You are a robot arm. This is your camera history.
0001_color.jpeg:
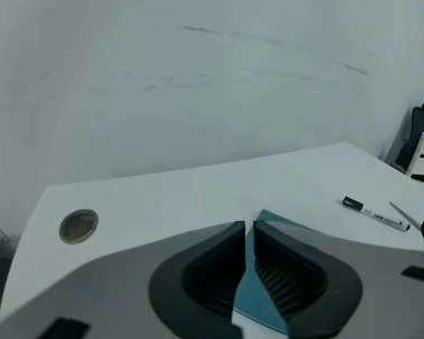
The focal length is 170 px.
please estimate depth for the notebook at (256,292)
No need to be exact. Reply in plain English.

18 centimeters or so.

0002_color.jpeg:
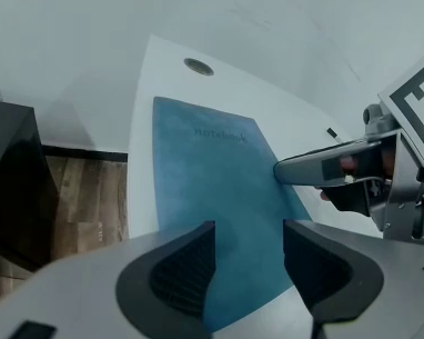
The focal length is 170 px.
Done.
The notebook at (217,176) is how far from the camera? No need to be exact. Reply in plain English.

Approximately 15 centimeters.

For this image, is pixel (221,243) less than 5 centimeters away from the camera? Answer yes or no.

no

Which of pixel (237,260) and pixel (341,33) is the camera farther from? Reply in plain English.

Pixel (341,33) sits farther back.

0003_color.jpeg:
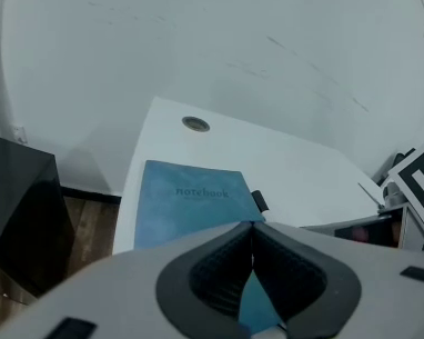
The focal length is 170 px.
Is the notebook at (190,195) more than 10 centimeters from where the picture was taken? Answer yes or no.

yes

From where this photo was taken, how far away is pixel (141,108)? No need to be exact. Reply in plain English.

It's 64 centimeters away.

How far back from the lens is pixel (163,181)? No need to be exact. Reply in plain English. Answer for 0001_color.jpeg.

About 34 centimeters.

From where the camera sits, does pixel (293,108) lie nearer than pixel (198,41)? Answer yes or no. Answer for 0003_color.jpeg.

no

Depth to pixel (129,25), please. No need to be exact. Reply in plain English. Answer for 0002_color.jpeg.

42 centimeters.

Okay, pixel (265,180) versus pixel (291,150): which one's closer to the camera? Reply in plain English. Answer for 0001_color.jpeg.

Pixel (265,180) is nearer.

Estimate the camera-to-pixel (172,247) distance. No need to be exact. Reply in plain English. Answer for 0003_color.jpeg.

9 centimeters, roughly.

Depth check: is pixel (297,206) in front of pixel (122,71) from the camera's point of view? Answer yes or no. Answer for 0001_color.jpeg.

yes

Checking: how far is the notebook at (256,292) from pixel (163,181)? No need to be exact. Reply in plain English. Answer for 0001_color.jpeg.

It's about 25 centimeters.

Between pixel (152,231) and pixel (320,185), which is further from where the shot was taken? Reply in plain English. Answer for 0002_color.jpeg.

Pixel (320,185) is the more distant one.

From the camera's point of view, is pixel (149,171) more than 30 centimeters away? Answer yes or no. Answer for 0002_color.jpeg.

no

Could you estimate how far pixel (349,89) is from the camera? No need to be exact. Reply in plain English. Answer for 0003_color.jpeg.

I'd say 71 centimeters.

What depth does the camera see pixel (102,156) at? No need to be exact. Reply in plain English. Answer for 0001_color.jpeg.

50 centimeters, roughly.

